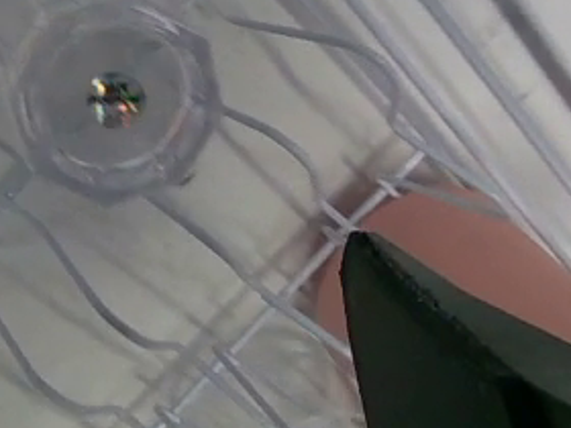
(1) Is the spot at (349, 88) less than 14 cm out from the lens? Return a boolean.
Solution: False
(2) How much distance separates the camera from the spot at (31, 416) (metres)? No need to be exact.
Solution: It's 0.31 m away.
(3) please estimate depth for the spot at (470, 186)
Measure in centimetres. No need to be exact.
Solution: Looks like 35 cm.
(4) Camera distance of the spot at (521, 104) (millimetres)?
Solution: Maybe 341 mm.
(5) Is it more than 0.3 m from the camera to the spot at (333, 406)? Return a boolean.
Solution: True
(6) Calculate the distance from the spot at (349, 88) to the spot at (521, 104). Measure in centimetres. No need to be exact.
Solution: It comes to 8 cm.
